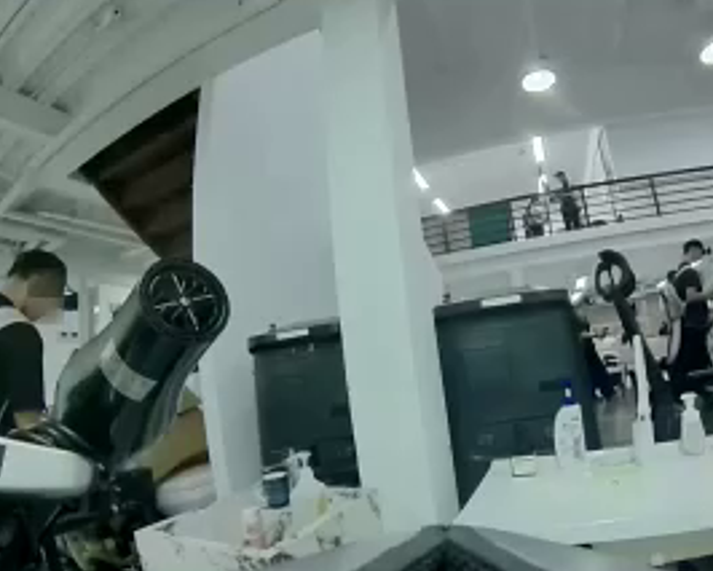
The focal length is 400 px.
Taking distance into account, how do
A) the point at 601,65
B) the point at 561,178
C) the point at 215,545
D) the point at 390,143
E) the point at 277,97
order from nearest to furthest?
the point at 215,545 < the point at 390,143 < the point at 277,97 < the point at 601,65 < the point at 561,178

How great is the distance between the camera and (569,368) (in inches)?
47.24

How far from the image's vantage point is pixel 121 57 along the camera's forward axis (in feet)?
6.626

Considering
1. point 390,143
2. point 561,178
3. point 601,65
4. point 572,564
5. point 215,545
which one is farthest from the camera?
point 561,178

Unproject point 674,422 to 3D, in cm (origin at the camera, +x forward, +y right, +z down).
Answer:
(97.2, 98.6, 42.0)

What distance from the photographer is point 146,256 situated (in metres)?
4.091

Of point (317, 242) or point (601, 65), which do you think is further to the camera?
point (601, 65)

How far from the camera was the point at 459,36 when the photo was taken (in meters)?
5.073

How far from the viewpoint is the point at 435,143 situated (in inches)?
277.52

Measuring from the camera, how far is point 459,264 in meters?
6.094

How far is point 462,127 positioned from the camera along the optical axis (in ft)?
21.930

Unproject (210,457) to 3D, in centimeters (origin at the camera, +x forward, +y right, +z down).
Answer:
(167.2, -65.7, 72.2)

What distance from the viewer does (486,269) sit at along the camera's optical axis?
596.1 centimetres

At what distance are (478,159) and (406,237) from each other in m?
6.429

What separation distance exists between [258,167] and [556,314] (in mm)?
1644

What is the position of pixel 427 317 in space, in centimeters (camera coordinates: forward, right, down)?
(124.4, 21.9, 9.9)

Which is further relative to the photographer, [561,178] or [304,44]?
[561,178]

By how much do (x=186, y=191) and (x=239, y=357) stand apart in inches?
64.27

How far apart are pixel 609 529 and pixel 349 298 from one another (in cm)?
88.5

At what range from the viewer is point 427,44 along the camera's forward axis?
17.263 ft

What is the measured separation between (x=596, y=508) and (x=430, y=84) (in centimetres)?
641.8

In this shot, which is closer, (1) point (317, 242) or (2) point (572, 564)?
(2) point (572, 564)

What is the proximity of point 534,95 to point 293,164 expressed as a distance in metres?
5.335
